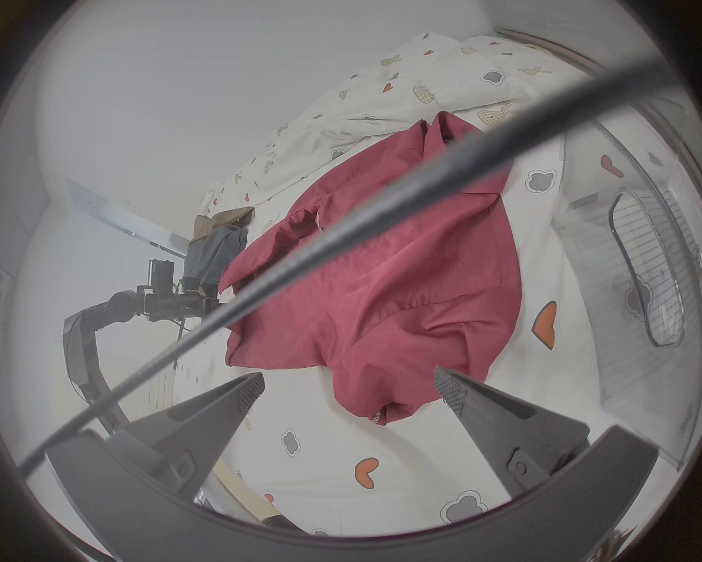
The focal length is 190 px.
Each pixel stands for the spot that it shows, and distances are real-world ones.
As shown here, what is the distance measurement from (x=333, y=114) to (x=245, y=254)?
0.442m

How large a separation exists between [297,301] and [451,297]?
0.839 ft

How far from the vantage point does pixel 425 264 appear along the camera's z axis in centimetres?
18.3

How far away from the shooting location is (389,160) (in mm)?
291

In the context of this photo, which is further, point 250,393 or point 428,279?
point 428,279

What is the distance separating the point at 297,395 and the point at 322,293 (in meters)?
0.174

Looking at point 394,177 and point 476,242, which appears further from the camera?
point 394,177

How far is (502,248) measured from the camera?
0.568ft

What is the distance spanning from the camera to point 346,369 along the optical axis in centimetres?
16.9

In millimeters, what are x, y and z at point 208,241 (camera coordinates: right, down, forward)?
(-496, -137, 564)

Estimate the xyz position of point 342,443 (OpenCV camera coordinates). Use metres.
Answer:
(-0.011, 0.214, 0.206)

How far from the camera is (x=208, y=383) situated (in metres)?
0.470

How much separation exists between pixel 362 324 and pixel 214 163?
149.6 centimetres

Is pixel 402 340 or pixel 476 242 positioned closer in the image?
pixel 402 340

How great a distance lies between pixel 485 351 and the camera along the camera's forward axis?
0.136 m

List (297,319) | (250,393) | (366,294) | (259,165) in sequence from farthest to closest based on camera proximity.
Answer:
(259,165), (297,319), (366,294), (250,393)

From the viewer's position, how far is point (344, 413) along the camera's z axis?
22.1 centimetres

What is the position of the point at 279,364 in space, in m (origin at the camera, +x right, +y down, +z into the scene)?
(-0.110, 0.128, 0.269)

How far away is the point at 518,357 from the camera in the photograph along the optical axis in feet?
0.446

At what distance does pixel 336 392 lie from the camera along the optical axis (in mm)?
168

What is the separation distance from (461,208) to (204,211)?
1.477 meters

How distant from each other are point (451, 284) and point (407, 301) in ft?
0.168

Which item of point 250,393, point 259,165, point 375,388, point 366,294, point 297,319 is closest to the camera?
point 250,393
